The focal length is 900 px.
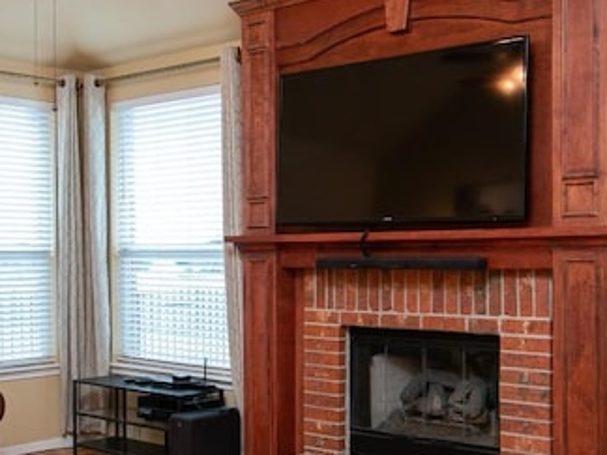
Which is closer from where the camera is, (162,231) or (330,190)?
(330,190)

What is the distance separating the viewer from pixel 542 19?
403 cm

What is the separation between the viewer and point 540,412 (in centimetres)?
400

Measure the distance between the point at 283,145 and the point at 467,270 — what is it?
1218 millimetres

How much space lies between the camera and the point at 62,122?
19.7 feet

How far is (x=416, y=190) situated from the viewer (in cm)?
428

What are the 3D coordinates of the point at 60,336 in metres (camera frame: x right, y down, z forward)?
(-1.65, 0.74, 5.97)

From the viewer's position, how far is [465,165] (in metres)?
4.15

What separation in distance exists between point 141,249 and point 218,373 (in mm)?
1073

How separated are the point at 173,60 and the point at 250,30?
0.98m

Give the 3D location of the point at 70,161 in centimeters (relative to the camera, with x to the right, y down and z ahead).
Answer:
(-158, -45, 600)

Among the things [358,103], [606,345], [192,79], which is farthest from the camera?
[192,79]

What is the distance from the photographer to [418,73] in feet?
14.1

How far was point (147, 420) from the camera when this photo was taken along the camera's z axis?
545 centimetres

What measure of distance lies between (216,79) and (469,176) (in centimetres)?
207

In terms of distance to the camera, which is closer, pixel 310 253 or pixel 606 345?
pixel 606 345

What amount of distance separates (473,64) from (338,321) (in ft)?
4.81

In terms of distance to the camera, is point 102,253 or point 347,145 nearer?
point 347,145

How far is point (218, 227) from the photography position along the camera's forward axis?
5.61 m

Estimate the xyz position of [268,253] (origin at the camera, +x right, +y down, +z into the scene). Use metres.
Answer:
(-0.19, 0.14, 4.83)

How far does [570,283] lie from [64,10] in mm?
3298

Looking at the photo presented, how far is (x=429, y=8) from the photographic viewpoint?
14.3 feet

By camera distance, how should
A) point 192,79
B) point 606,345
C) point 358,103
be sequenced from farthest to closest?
point 192,79
point 358,103
point 606,345
